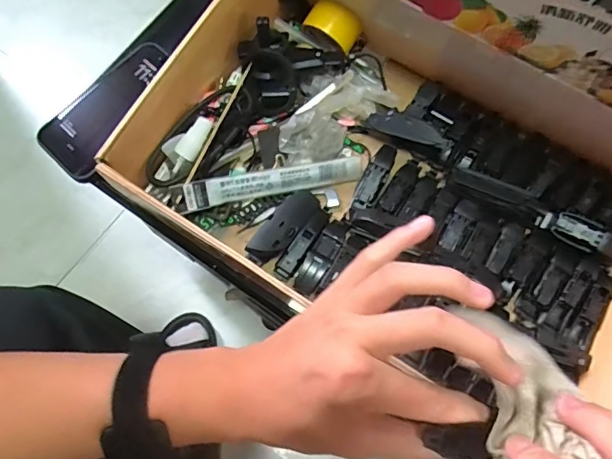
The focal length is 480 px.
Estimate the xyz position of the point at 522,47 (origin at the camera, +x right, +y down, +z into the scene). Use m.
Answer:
(0.160, -0.136, 0.364)

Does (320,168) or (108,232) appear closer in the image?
(320,168)

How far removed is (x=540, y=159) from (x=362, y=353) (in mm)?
322

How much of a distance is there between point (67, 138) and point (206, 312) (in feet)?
1.566

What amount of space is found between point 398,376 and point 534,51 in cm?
27.0

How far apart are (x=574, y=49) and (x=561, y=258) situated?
6.80 inches

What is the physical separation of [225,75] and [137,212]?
0.158 meters

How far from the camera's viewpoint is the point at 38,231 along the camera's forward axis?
894 mm

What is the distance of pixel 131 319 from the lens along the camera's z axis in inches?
33.93

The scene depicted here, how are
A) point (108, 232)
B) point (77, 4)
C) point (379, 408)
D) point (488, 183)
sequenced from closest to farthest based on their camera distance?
point (379, 408)
point (488, 183)
point (108, 232)
point (77, 4)

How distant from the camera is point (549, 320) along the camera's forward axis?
0.415 meters

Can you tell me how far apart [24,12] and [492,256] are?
3.918ft

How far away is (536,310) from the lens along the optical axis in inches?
16.52

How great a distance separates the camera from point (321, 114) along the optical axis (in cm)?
45.1

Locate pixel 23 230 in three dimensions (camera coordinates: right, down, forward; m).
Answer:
(-0.546, 0.002, 0.903)

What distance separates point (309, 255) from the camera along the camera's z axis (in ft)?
1.367

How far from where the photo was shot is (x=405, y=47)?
1.641 feet

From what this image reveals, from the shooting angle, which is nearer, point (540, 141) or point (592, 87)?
point (592, 87)

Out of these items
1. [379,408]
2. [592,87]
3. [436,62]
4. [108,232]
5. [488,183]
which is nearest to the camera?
[379,408]

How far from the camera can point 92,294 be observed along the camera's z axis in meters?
0.872

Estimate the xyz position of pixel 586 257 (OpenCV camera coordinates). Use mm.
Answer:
(238, 24, 418)

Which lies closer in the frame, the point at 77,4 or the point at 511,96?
the point at 511,96

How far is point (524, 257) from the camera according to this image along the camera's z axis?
0.423 meters
